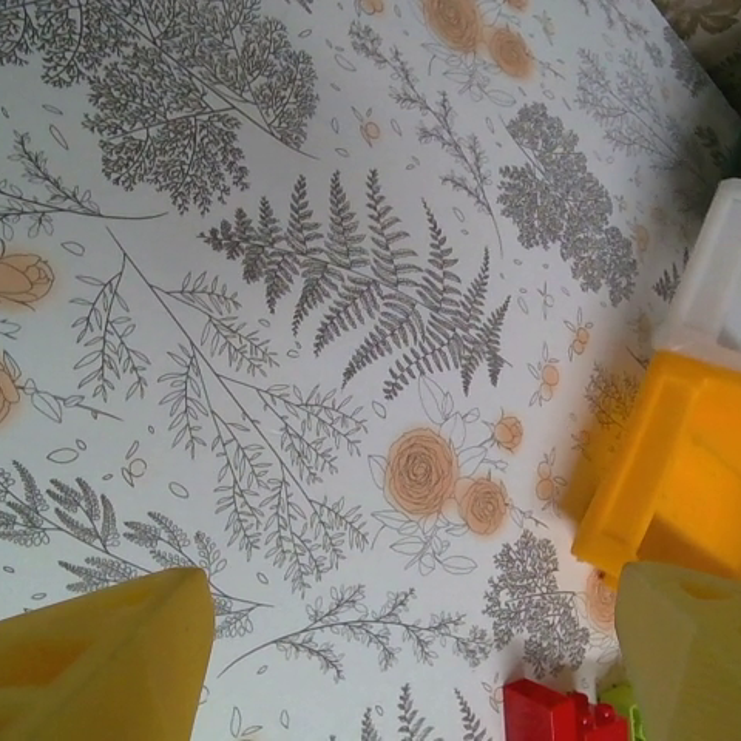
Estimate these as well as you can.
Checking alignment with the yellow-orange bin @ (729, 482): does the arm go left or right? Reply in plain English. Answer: The yellow-orange bin @ (729, 482) lies to the gripper's right.
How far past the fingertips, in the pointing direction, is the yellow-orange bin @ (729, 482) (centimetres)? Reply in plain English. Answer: Along the gripper's pointing direction, the yellow-orange bin @ (729, 482) lies ahead of the fingertips by 22.4 cm.
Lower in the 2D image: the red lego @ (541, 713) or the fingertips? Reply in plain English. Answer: In the 2D image, the red lego @ (541, 713) appears lower than the fingertips.
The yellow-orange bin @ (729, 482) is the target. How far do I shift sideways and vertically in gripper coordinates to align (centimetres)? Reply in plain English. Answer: The in-plane displacement from the gripper axis to the yellow-orange bin @ (729, 482) amounts to 19.3 cm to the right and 14.4 cm down.
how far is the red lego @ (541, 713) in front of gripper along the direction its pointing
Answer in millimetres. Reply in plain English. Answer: The fingertips would come level with the red lego @ (541, 713) after a forward move of 106 mm.
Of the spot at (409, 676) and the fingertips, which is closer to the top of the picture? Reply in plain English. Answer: The fingertips are closer to the top edge than the spot at (409, 676).
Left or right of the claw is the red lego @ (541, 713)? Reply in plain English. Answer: The side of the gripper that the red lego @ (541, 713) is on is the right.
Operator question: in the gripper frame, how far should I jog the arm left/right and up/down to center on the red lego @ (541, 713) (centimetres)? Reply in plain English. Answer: Aligning the claw with the red lego @ (541, 713) in the gripper's frame takes 6.0 cm to the right and 18.5 cm down.
